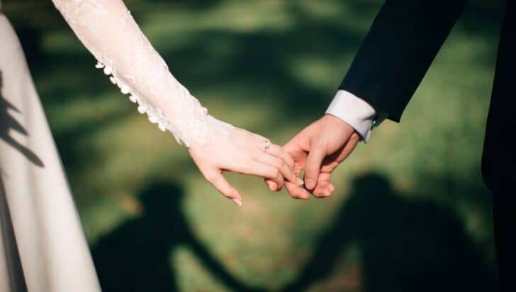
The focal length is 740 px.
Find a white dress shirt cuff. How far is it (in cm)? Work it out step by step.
Pixel: (355, 113)
Opposite edges: (334, 97), (374, 126)
Apparent span = √((374 − 334)² + (126 − 97)²) = 49 px
True span ≈ 7.3 cm
Distance from the camera = focal length × true span / apparent span = 740 × 7.3 / 49 = 110.2 cm
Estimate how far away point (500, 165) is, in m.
0.879
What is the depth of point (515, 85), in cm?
85.4
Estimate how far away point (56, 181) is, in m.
0.947
